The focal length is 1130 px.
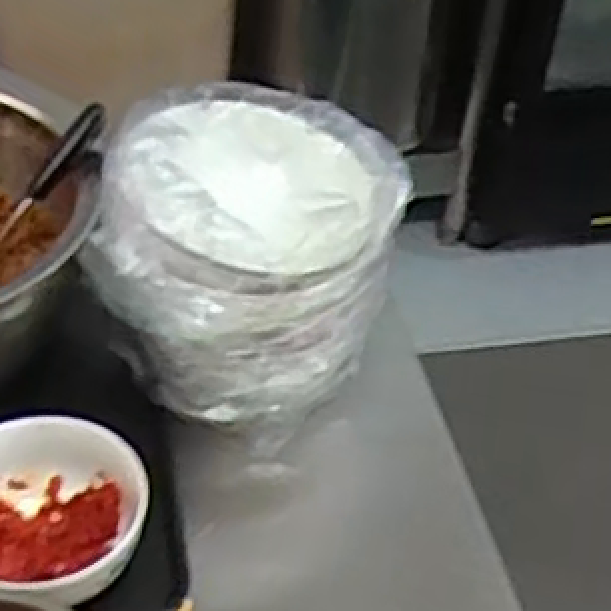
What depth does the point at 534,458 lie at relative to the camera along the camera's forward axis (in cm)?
191.5

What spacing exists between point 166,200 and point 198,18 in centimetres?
109.3

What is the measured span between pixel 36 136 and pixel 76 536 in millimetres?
295

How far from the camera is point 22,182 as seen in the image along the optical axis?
2.730 feet

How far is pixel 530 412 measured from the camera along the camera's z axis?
75.28 inches

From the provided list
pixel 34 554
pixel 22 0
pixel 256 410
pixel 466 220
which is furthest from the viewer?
pixel 466 220

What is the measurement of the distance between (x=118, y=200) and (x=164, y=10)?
1.026m

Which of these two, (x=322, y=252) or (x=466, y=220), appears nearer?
(x=322, y=252)

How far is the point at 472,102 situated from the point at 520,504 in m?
0.670

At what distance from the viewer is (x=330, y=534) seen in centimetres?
85.3

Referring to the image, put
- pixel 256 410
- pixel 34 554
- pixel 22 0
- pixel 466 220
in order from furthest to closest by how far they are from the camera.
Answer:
pixel 466 220, pixel 22 0, pixel 256 410, pixel 34 554

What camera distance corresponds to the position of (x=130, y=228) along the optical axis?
0.674 m

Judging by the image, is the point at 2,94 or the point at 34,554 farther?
the point at 2,94

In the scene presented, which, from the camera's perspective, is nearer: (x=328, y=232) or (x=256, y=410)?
(x=328, y=232)

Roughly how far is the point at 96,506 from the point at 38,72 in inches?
51.23

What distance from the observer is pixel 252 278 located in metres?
0.665

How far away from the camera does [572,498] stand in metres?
1.927

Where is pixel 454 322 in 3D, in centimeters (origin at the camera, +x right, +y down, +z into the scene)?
(24.4, 2.9, 186.9)

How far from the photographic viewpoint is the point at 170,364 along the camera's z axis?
0.721m

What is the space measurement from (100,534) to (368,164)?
0.954 ft

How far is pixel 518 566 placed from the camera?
189.0 cm

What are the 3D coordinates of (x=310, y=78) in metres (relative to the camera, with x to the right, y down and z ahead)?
(0.008, -0.370, 1.889)

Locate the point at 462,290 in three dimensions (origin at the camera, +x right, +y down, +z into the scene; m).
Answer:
(0.263, -0.024, 1.917)
